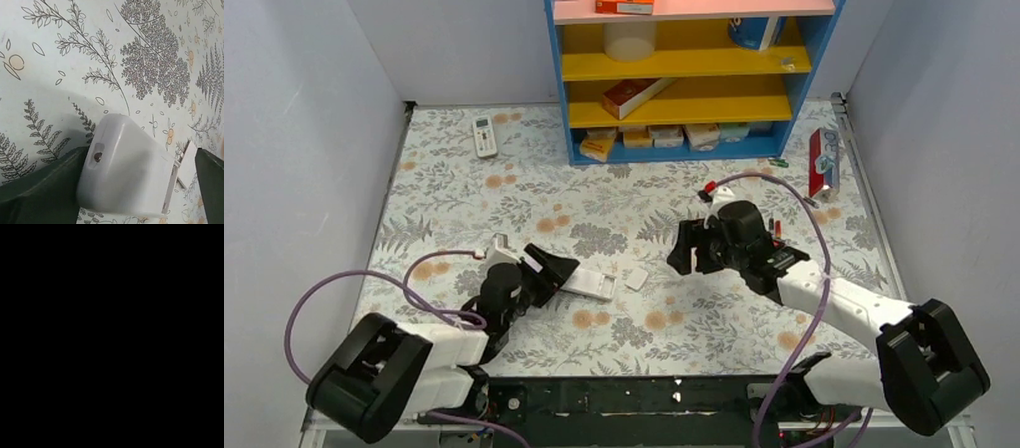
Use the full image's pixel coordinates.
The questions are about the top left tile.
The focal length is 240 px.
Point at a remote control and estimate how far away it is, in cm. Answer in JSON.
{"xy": [131, 174], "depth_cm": 14.1}
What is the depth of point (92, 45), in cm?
15.3
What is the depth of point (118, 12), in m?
0.171
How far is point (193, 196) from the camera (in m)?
0.305
